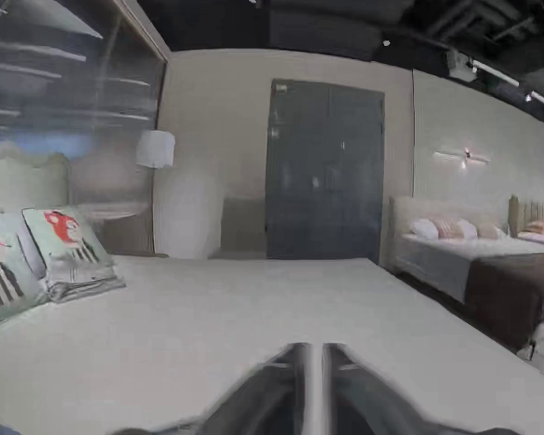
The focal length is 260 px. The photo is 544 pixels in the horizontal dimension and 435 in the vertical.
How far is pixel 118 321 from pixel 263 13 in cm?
372.0

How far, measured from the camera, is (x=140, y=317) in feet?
2.216

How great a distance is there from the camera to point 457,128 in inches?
113.24

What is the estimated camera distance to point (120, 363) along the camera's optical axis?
0.444 meters

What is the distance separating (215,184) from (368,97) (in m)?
2.165

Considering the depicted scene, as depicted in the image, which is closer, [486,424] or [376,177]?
[486,424]

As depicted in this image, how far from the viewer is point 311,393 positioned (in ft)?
1.199

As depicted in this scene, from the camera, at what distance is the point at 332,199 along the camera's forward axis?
2.991 metres

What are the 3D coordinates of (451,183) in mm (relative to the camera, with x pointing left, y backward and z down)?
(-2433, -2934, -516)

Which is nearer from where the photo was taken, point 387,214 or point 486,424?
point 486,424

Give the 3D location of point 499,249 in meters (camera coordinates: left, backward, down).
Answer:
(-2.049, -1.693, 0.267)

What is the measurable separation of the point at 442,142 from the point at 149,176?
378.9 cm

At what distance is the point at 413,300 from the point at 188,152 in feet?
9.274

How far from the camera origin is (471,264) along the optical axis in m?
1.463

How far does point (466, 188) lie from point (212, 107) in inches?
141.39

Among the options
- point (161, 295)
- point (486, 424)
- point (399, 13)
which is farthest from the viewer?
point (399, 13)

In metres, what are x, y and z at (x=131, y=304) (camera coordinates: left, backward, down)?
(0.480, -0.761, 0.274)

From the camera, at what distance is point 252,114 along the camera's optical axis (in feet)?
9.569

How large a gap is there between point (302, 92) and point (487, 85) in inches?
123.42

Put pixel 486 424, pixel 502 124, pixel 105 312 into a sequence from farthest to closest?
pixel 502 124 → pixel 105 312 → pixel 486 424

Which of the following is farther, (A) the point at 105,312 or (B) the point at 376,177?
(B) the point at 376,177

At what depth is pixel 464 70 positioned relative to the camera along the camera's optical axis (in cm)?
264.3

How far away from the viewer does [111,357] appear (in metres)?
0.460
